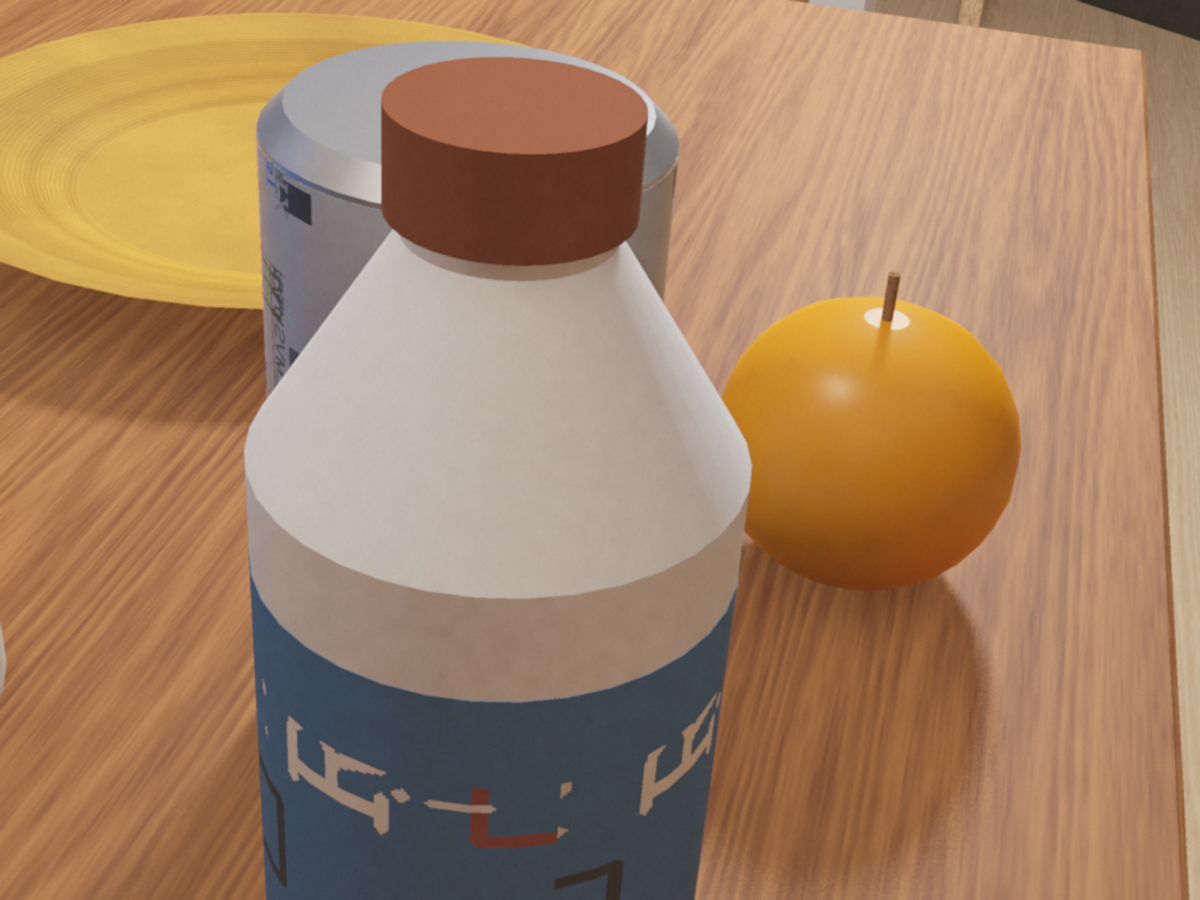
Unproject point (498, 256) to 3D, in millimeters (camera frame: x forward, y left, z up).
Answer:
(187, 11, 21)

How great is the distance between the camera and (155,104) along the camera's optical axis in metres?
0.567

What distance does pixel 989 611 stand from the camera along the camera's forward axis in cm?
37.0

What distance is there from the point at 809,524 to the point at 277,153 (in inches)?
5.53

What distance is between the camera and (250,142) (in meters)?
0.551

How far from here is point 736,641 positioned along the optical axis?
0.355 meters

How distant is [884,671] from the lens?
35.0cm

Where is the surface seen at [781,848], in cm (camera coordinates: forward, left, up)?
(30.5, -3.2, -7.1)

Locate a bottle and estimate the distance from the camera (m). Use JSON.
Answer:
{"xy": [494, 525], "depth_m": 0.190}

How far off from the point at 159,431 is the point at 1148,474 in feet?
0.788

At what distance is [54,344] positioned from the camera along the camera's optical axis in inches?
17.35

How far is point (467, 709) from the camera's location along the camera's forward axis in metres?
0.198

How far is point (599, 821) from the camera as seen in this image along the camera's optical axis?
0.213 metres

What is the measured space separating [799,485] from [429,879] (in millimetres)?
150

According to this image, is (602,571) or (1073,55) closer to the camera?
(602,571)

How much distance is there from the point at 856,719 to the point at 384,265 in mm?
174

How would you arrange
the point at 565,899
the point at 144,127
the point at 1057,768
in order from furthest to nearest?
the point at 144,127
the point at 1057,768
the point at 565,899

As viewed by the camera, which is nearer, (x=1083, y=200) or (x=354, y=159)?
(x=354, y=159)
